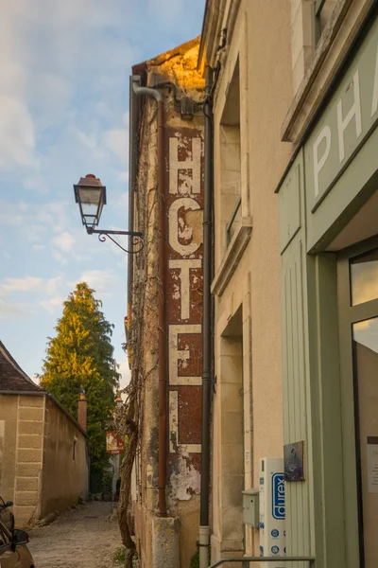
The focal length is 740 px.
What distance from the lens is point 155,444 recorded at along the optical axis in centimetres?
922

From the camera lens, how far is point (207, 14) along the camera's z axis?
8891mm

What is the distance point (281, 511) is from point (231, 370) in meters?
3.58

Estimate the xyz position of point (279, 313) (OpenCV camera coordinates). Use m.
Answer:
(0.63, 0.21, 5.18)

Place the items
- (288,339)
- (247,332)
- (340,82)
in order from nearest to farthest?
1. (340,82)
2. (288,339)
3. (247,332)

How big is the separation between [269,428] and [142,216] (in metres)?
6.95

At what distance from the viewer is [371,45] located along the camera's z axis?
3.16 meters

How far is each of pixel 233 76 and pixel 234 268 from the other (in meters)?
2.15

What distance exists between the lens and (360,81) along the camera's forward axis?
3303mm

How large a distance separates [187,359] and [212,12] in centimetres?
420

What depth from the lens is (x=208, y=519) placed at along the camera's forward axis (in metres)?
8.58

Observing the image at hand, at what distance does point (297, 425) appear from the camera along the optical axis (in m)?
4.16

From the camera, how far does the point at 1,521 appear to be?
23.2 ft

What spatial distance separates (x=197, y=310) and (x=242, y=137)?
10.5 ft

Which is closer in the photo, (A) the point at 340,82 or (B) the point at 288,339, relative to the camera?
(A) the point at 340,82

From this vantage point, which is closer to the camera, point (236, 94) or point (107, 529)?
point (236, 94)

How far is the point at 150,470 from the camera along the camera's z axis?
360 inches

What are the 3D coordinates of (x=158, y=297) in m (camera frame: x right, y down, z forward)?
(-0.40, 0.18, 9.66)

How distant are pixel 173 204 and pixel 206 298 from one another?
1512mm

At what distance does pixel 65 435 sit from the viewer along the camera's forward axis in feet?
75.6

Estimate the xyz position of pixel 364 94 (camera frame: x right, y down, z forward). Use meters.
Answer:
(0.77, -0.83, 3.25)

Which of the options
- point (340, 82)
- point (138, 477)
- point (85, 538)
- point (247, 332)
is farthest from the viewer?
point (85, 538)

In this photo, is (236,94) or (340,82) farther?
(236,94)
